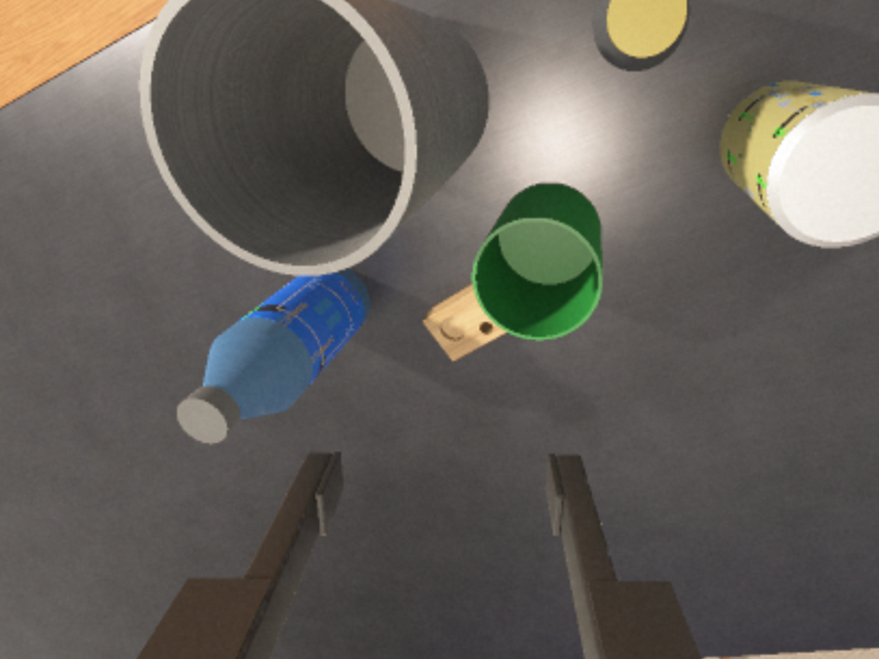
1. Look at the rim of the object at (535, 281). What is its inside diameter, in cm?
7
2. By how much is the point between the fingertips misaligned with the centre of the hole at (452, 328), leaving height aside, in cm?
9
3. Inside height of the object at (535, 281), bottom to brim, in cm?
9
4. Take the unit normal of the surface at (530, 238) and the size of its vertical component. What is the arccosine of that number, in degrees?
0
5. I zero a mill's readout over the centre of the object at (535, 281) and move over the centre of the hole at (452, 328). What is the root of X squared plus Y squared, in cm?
10
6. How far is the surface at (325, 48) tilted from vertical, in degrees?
2
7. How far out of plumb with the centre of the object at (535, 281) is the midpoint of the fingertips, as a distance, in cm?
1
